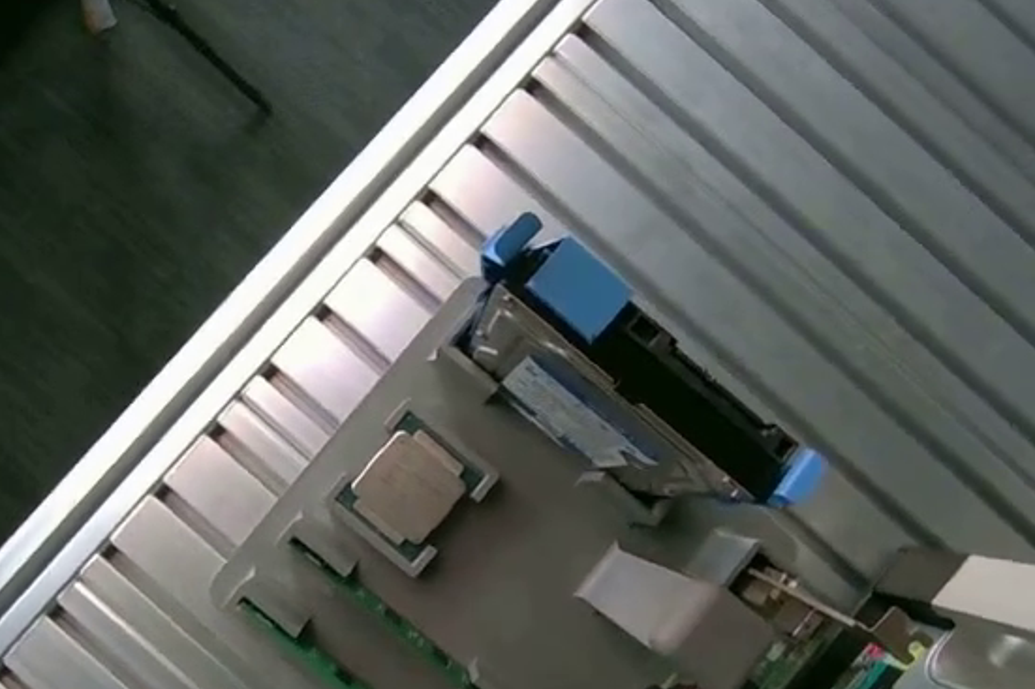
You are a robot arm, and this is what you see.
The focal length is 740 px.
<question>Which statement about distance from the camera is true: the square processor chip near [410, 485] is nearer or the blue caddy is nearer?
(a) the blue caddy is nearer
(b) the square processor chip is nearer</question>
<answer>a</answer>
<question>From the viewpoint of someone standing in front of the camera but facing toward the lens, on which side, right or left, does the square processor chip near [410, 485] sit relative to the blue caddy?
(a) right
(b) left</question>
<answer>a</answer>
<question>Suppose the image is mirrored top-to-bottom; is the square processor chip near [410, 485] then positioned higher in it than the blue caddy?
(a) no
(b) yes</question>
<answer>b</answer>
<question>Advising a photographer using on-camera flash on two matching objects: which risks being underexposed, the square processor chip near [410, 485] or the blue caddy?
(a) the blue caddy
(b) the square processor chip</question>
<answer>b</answer>
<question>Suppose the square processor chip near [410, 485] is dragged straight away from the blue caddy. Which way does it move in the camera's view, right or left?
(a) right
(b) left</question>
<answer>b</answer>
